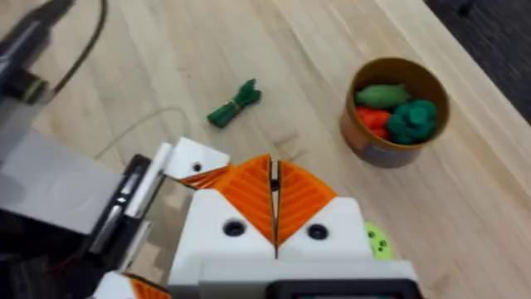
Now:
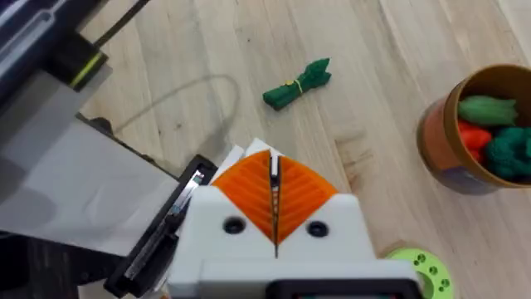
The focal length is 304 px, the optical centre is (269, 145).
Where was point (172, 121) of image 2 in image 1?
[132, 153]
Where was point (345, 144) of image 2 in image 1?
[283, 144]
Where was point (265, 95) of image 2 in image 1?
[207, 116]
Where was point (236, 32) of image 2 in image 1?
[178, 72]
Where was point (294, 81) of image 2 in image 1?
[230, 101]
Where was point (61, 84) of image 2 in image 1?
[18, 103]
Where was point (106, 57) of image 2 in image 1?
[46, 82]
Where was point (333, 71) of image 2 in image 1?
[263, 88]
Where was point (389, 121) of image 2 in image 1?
[315, 120]
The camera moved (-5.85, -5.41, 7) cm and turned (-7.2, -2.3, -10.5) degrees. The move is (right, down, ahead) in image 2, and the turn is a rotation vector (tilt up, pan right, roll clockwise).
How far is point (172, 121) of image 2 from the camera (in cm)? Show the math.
Same point in image 1: (132, 153)
Lens distortion: small
With the camera's turn undone = (132, 153) rotated by (7.2, 2.3, 10.5) degrees = (149, 91)
Parallax in y = 91 - 121 = -30 px
Pixels from centre = 91 - 145 = -54 px
Depth = (focal length × move down - pixels from centre × move ahead) / parallax = (304 × (-5.41) - (-54) × 7) / (-30) = (-1644.64 - (-378)) / (-30) = -1266.64 / (-30) = 42.2 cm
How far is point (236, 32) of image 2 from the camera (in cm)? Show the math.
Same point in image 1: (178, 72)
Lens distortion: small
With the camera's turn undone = (178, 72) rotated by (7.2, 2.3, 10.5) degrees = (206, 16)
Parallax in x = 206 - 236 = -30 px
Pixels from centre = 206 - 269 = -63 px
Depth = (focal length × move right - pixels from centre × move ahead) / parallax = (304 × (-5.85) - (-63) × 7) / (-30) = (-1778.4 - (-441)) / (-30) = -1337.4 / (-30) = 44.6 cm
